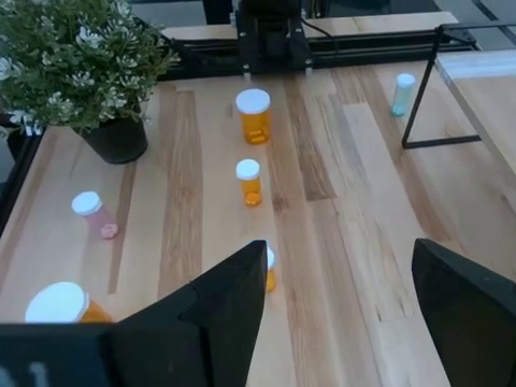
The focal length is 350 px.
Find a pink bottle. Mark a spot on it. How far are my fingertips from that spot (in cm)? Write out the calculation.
Where the fingertips would meet: at (343, 255), depth ~ 10.9 cm
Pink bottle: at (87, 205), depth ~ 36.2 cm
Ahead = object depth - fingertip depth = 36.2 - 10.9 = 25.3 cm
Right of the fingertips ~ -24.4 cm
Down from the fingertips ~ -0.8 cm
Total distance = sqrt(ahead**2 + right**2 + down**2) = sqrt(25.3**2 + (-24.4)**2 + (-0.8)**2) = 35.2 cm
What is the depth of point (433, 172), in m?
0.484
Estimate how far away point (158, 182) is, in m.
0.462
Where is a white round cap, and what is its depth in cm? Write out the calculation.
Location: (253, 101)
Edge pixels: (237, 104), (270, 98)
Size in pixels = sqrt((270 - 237)**2 + (104 - 98)**2) = 34 px
True size ~ 4.4 cm
Depth = focal length * true size / size in pixels = 350 * 4.4 / 34 = 45.3 cm
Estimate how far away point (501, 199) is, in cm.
45.9
